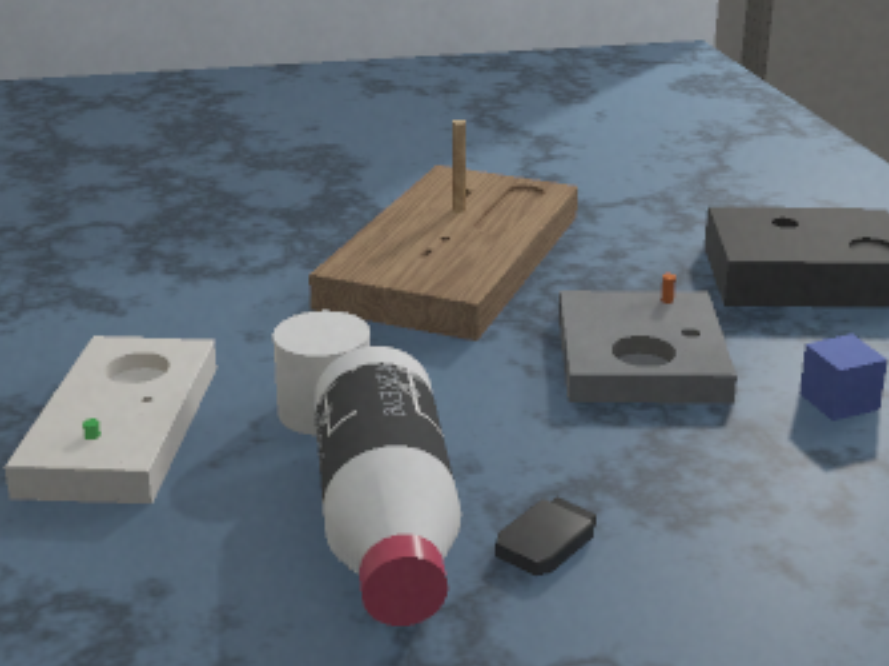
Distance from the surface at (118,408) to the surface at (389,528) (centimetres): 17.5
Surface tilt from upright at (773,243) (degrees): 88
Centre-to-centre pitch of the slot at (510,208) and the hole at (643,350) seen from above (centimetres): 17.5
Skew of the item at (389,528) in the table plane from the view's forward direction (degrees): 7
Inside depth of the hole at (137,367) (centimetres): 0.8
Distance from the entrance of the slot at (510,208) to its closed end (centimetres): 0.3
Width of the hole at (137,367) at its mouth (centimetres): 2.9
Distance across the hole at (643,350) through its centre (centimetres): 3.2
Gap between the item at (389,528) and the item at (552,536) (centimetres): 1.8
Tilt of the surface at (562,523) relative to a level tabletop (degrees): 3
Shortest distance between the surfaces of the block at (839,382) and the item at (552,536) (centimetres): 14.4
